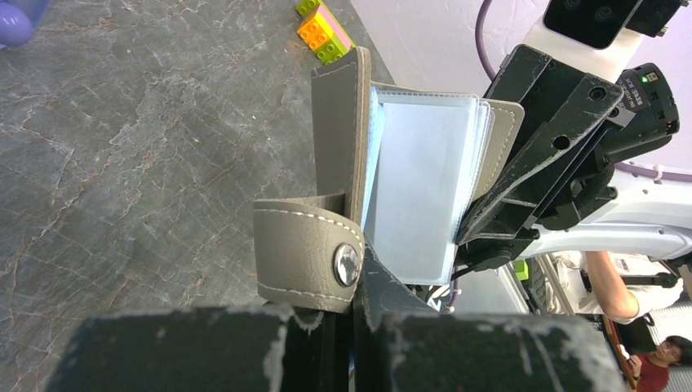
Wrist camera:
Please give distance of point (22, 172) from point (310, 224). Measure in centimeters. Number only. 19.5
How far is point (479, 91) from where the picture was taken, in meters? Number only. 0.651
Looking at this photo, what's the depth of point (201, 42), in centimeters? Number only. 30.9
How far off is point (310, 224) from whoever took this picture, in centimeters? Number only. 7.6
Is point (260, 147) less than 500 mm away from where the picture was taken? yes
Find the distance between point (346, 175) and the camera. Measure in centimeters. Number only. 10.3
